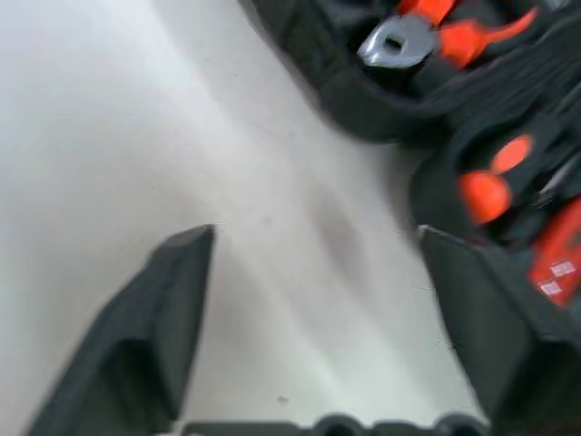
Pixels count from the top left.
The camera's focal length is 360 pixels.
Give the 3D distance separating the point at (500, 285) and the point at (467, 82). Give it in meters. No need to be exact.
Somewhere around 0.10 m.

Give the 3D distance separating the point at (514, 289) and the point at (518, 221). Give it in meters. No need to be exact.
Somewhere around 0.09 m.

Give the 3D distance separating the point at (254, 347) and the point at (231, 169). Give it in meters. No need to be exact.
Somewhere around 0.06 m.

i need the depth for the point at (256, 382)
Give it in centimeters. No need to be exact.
10 cm.

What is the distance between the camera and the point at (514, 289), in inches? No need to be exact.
The depth is 3 in.

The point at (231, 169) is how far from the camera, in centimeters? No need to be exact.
Depth: 12 cm.

